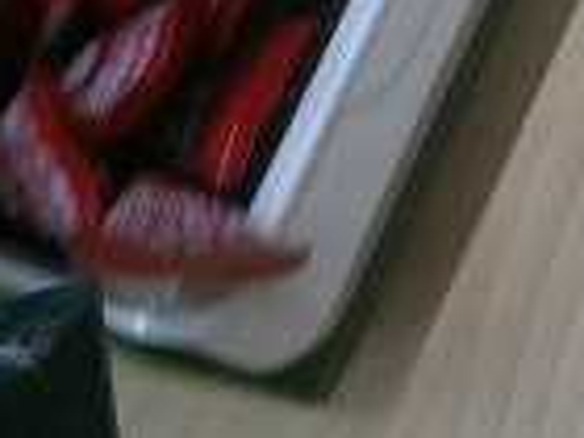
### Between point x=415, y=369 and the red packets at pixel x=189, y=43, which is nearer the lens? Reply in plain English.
In the depth comparison of the red packets at pixel x=189, y=43 and point x=415, y=369, the closer one is the red packets at pixel x=189, y=43.

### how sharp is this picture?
it's pretty blurry and low-res, with little fine detail.

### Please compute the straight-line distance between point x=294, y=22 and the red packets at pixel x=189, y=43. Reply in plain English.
The straight-line distance between point x=294, y=22 and the red packets at pixel x=189, y=43 is 0.7 inches.

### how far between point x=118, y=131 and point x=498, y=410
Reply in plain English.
A straight line from point x=118, y=131 to point x=498, y=410 would be 3.3 inches long.

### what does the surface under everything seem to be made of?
light wood or wood-look laminate

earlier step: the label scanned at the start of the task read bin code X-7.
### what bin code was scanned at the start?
the bin code scanned at the start was X-7.

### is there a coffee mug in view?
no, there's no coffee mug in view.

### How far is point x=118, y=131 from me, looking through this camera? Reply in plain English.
Relative to the camera, point x=118, y=131 sits at a depth of 6.1 inches.

